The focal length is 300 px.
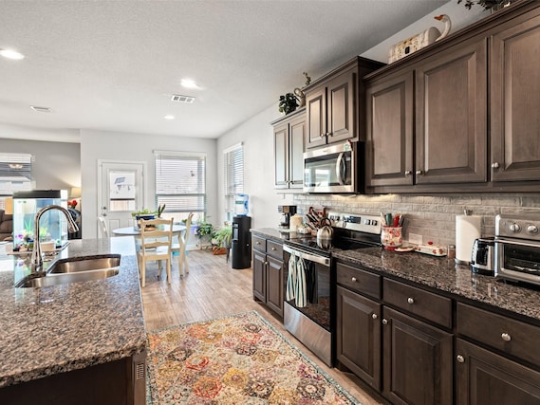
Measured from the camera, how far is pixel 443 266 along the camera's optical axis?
178cm

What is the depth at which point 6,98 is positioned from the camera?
4.31m

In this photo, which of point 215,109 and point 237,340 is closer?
point 237,340

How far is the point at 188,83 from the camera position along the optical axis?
3.78 meters

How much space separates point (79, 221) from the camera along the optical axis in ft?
22.0

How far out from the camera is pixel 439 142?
182cm

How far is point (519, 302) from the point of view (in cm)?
119

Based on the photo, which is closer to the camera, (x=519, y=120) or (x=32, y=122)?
(x=519, y=120)

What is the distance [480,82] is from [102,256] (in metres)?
2.66

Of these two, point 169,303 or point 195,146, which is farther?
point 195,146

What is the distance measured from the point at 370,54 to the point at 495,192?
6.09 feet

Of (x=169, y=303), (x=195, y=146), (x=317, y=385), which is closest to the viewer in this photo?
(x=317, y=385)

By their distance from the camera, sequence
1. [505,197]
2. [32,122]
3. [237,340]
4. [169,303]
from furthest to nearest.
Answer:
[32,122] > [169,303] > [237,340] > [505,197]

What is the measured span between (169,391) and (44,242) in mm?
1448

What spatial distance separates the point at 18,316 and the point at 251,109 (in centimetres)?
432

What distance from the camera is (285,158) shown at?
3.62m

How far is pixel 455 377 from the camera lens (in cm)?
140

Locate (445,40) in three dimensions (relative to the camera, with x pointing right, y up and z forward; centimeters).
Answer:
(104, 96, 175)

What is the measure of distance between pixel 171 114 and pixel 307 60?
2.98m

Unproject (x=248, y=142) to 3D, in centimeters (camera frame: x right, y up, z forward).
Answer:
(-40, 111, 565)

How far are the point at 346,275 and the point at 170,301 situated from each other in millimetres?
2599

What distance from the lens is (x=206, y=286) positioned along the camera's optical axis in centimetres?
437

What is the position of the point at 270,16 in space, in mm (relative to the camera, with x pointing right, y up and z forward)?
(10, 1436, 2333)
